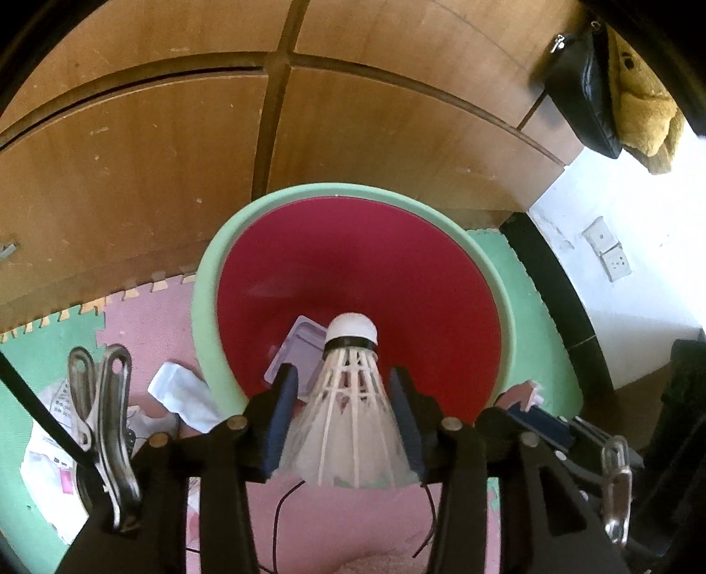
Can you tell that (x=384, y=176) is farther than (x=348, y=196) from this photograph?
Yes

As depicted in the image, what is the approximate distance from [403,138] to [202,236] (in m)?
0.283

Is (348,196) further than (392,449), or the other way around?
(348,196)

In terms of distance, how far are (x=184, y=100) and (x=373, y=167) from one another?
0.246 meters

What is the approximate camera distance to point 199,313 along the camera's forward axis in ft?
0.429

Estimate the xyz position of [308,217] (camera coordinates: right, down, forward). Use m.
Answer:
(-0.030, -0.076, 0.235)

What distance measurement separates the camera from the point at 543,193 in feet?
1.948

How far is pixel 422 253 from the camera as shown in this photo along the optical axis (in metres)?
0.270

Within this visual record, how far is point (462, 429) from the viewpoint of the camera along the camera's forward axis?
0.073 meters

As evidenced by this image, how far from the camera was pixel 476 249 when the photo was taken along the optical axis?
0.752ft

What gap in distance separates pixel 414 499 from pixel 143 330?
501 millimetres

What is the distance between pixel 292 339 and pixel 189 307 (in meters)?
0.177

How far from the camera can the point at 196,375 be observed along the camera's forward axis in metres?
0.337

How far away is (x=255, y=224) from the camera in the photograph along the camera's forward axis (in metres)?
0.189

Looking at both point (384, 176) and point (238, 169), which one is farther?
point (384, 176)

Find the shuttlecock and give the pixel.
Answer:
[349, 406]

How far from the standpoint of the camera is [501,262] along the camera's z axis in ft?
2.305

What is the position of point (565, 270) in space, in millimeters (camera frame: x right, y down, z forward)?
(686, -95, 619)
